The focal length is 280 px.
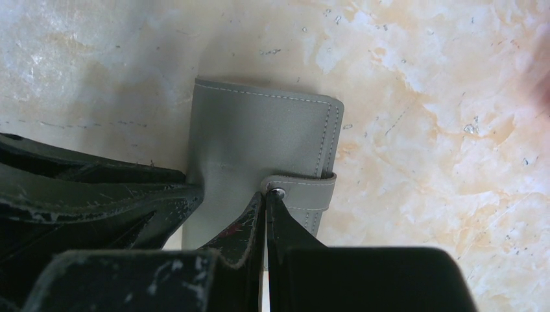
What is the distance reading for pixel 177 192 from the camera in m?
0.127

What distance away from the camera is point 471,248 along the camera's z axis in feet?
0.699

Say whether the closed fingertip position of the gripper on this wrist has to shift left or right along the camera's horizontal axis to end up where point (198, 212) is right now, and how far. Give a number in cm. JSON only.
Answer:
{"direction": "left", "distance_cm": 4.0}

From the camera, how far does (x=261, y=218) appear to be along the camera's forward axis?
109mm

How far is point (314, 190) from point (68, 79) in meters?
0.137

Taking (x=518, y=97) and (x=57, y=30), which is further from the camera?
(x=518, y=97)

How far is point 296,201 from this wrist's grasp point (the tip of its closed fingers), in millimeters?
18

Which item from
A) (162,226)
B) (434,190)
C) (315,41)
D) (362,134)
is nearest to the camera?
(162,226)

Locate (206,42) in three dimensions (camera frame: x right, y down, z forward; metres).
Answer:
(-0.035, -0.058, 0.141)

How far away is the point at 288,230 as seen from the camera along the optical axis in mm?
93

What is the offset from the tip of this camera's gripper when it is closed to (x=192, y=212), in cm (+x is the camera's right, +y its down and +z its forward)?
(-3.9, 0.8, -0.2)

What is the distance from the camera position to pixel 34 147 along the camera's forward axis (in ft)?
0.292

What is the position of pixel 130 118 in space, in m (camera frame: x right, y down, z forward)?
(-0.075, -0.020, 0.145)

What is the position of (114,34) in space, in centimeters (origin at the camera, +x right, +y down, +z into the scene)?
(-7.7, -5.9, 13.3)

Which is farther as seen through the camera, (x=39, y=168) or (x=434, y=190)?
(x=434, y=190)

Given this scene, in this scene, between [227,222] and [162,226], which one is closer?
[162,226]

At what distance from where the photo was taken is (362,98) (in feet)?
0.539

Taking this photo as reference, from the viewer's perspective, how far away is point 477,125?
0.183 m

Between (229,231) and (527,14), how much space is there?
0.705 ft

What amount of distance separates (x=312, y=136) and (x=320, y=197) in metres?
0.036

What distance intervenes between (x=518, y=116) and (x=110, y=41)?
0.251 m

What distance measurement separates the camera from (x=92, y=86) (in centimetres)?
13.8

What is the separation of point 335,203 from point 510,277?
178mm

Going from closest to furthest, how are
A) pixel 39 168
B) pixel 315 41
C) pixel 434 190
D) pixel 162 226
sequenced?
1. pixel 39 168
2. pixel 162 226
3. pixel 315 41
4. pixel 434 190

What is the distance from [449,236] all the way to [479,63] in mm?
122

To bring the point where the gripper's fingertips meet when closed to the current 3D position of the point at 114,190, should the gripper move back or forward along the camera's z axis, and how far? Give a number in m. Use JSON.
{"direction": "back", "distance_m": 0.055}

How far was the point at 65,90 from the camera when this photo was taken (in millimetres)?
136
